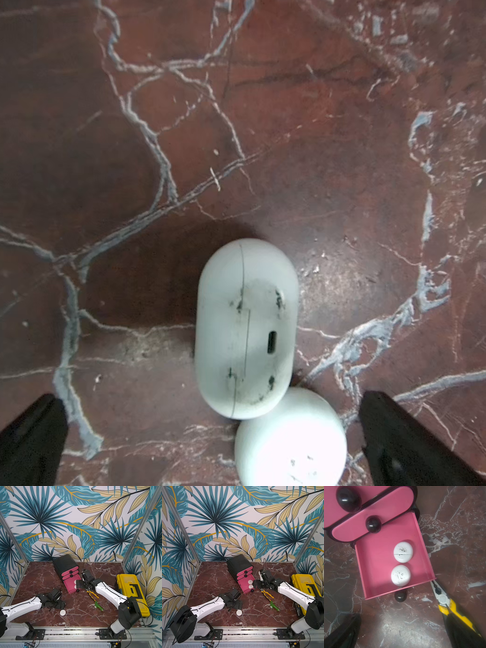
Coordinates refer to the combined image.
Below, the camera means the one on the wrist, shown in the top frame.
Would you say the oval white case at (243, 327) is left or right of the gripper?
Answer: Right.
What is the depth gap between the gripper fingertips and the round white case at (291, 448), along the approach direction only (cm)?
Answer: 1.4 cm.
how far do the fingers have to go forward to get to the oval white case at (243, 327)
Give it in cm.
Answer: 2.4 cm.
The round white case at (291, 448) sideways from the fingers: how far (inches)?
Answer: Right: 1.3 in.
